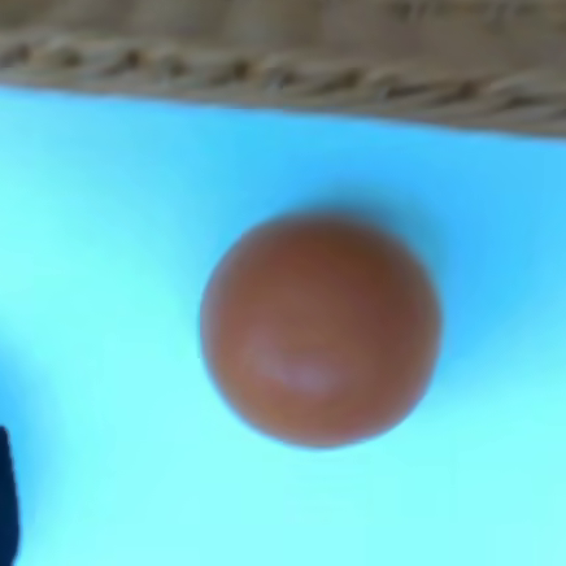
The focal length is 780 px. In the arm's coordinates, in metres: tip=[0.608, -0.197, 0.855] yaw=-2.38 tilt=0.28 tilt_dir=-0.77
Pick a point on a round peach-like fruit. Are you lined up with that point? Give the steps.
Round peach-like fruit: at (321, 327)
Spot straight below the gripper: (304, 351)
Gap right in the image ≈ 0.004 m
Gap up in the image ≈ 0.006 m
Image right, in the arm's axes = (cos(yaw), sin(yaw)) = (cos(-2.38), sin(-2.38)) = (-0.724, -0.690)
Image up, in the arm's axes = (-sin(yaw), cos(yaw)) = (0.690, -0.724)
Move = gap right × image right + gap up × image up = 0.004 × (-0.724, -0.690) + 0.006 × (0.690, -0.724) = (0.001, -0.007) m
Goal = tip + move = (0.608, -0.197) + (0.001, -0.007) = (0.609, -0.204) m
Distance to move = √(0.001² + (-0.007)²) = 0.007 m
Lined up (within 0.02 m)? 0.007 < 0.02, so yes
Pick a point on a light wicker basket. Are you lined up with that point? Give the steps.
Light wicker basket: at (283, 66)
Spot straight below the gripper: (304, 351)
Gap right in the image ≈ -0.004 m
Gap up in the image ≈ 0.066 m
Image right, in the arm's axes = (cos(yaw), sin(yaw)) = (cos(-2.38), sin(-2.38)) = (-0.724, -0.690)
Image up, in the arm's axes = (-sin(yaw), cos(yaw)) = (0.690, -0.724)
Move = gap right × image right + gap up × image up = -0.004 × (-0.724, -0.690) + 0.066 × (0.690, -0.724) = (0.048, -0.045) m
Goal = tip + move = (0.608, -0.197) + (0.048, -0.045) = (0.656, -0.242) m
Distance to move = √(0.048² + (-0.045)²) = 0.066 m
Lined up (within 0.02 m)? 0.066 ≥ 0.02, so no
